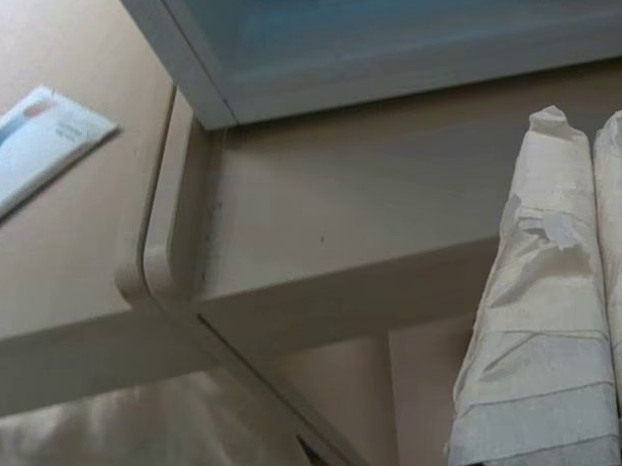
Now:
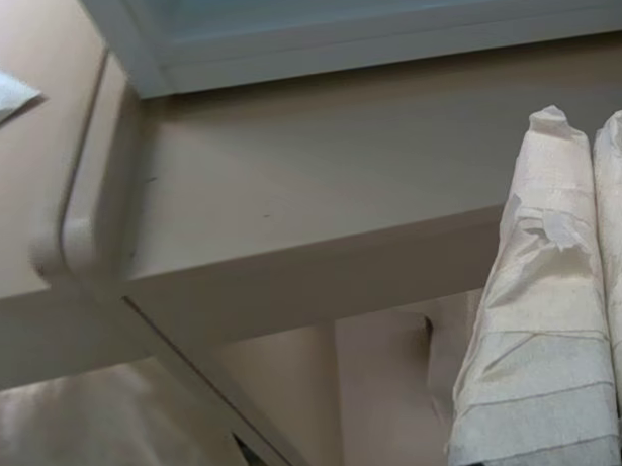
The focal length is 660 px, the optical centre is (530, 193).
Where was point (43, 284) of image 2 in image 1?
[128, 305]
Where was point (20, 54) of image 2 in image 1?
[99, 89]
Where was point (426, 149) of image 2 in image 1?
[468, 172]
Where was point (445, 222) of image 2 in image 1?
[486, 243]
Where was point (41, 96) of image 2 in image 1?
[119, 129]
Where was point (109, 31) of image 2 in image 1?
[174, 68]
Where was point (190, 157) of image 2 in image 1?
[254, 184]
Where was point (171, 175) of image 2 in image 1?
[235, 201]
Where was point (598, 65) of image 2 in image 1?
out of view
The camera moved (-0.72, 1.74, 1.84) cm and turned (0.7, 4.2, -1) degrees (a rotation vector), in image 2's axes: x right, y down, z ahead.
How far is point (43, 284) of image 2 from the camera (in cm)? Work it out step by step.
Same point in image 1: (128, 305)
Lens distortion: small
With the camera's turn undone = (128, 305) rotated by (-0.7, -4.2, 1) degrees = (55, 311)
Disparity in y = 311 - 284 = 27 px
Pixels from centre = 311 - 193 = 118 px
Depth = (focal length × move down - pixels from centre × move ahead) / disparity = (660 × 1.74 - 118 × 1.84) / 27 = (1148.4 - 217.12) / 27 = 931.28 / 27 = 34.5 cm
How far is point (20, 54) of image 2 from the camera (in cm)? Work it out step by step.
Same point in image 1: (99, 89)
Lens distortion: small
With the camera's turn undone = (99, 89) rotated by (-0.7, -4.2, 1) degrees = (29, 84)
Disparity in y = 84 - 54 = 30 px
Pixels from centre = 84 - 193 = -109 px
Depth = (focal length × move down - pixels from centre × move ahead) / disparity = (660 × 1.74 - (-109) × 1.84) / 30 = (1148.4 - (-200.56)) / 30 = 1348.96 / 30 = 45.0 cm
